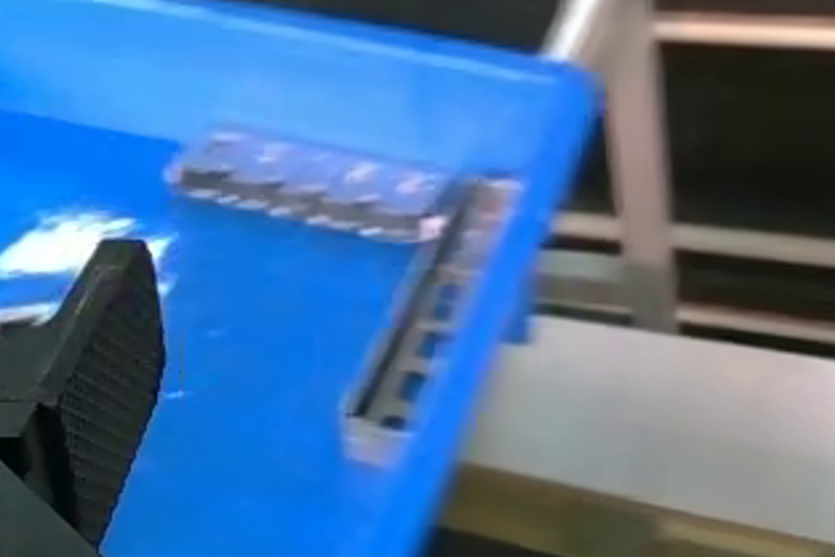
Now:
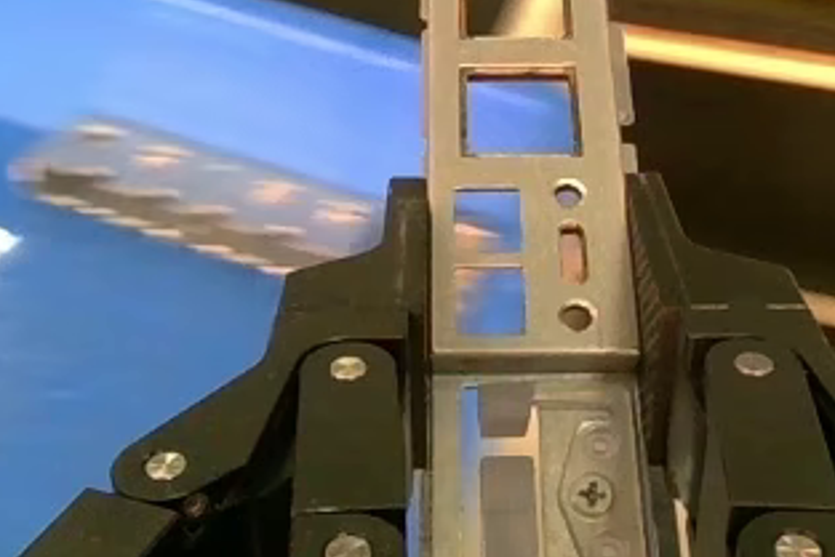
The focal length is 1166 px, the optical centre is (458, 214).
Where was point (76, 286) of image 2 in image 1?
[215, 262]
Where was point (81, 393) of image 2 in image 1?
[227, 331]
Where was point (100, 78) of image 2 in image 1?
[223, 98]
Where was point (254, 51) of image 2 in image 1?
[336, 64]
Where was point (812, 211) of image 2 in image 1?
out of view
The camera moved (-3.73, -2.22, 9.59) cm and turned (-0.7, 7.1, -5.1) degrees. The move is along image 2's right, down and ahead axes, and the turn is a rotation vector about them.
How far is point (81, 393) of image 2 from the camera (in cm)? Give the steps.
In image 1: (227, 331)
Lens distortion: small
With the camera's turn undone = (227, 331) rotated by (0.7, -7.1, 5.1) degrees = (63, 292)
Shift in y = 292 − 393 = -101 px
Pixels from centre = 292 − 214 = 78 px
Depth = (focal length × move down − pixels from centre × move ahead) ÷ shift = (1166 × (-2.22) − 78 × 9.59) ÷ (-101) = (-2588.52 − 748.02) ÷ (-101) = -3336.54 ÷ (-101) = 33.0 cm
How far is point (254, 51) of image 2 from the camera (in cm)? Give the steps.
In image 1: (336, 64)
Lens distortion: small
With the camera's turn undone = (336, 64) rotated by (0.7, -7.1, 5.1) degrees = (202, 29)
Shift in x = 202 − 254 = -52 px
Pixels from centre = 202 − 458 = -256 px
Depth = (focal length × move right − pixels from centre × move ahead) ÷ shift = (1166 × (-3.73) − (-256) × 9.59) ÷ (-52) = (-4349.18 − (-2455.04)) ÷ (-52) = -1894.14 ÷ (-52) = 36.4 cm
